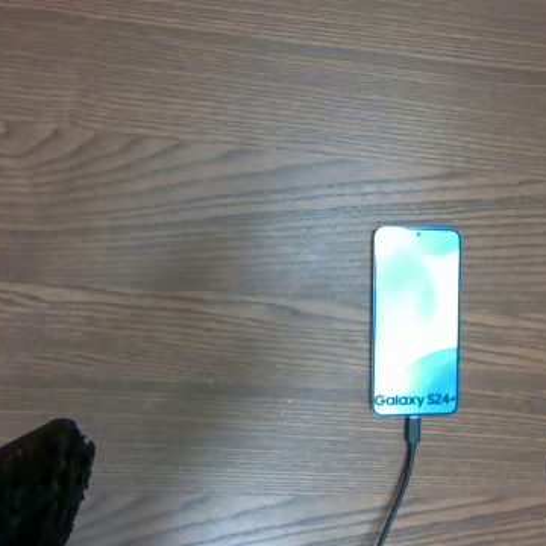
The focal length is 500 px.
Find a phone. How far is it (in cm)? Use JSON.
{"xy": [417, 252], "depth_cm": 41.5}
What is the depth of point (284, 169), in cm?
40.7
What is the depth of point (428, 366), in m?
0.417
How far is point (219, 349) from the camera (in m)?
0.400
